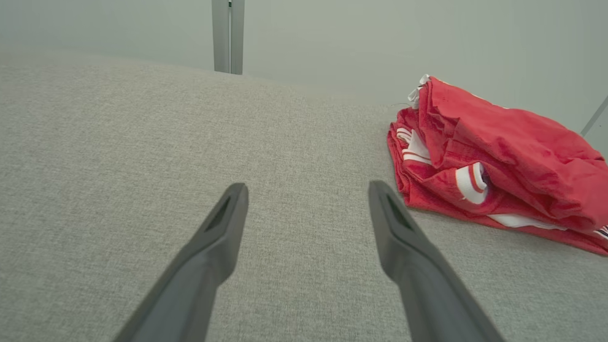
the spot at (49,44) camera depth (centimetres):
74.7
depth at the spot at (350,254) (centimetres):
21.8
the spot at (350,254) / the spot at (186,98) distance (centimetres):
26.1
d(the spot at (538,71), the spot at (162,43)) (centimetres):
94.7
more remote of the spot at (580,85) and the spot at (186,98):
spot at (580,85)
